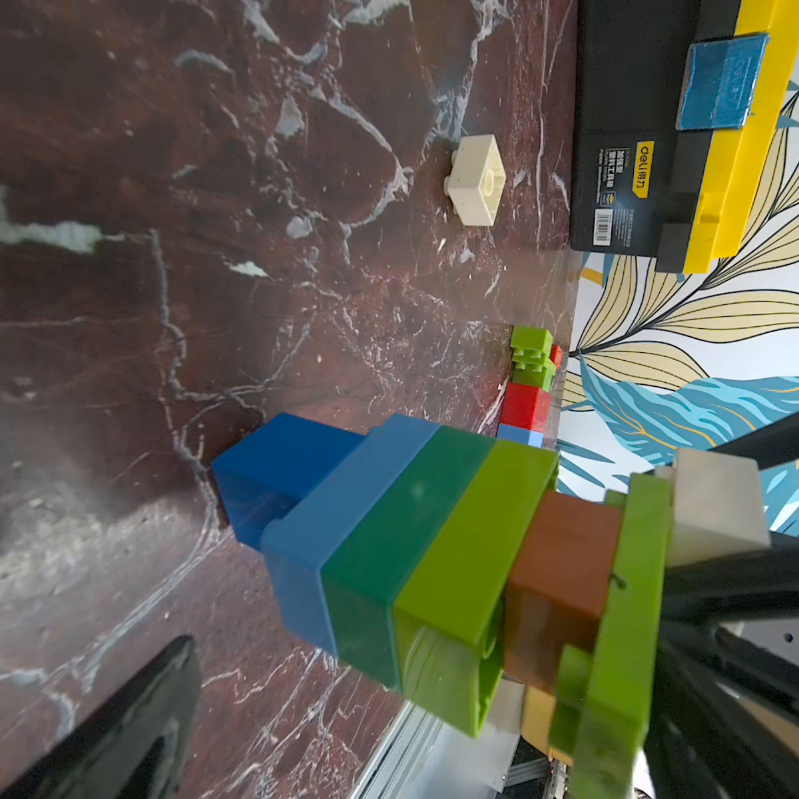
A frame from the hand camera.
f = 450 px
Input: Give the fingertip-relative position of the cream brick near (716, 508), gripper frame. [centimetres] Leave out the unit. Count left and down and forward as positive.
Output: [-7.8, -1.2, 2.9]
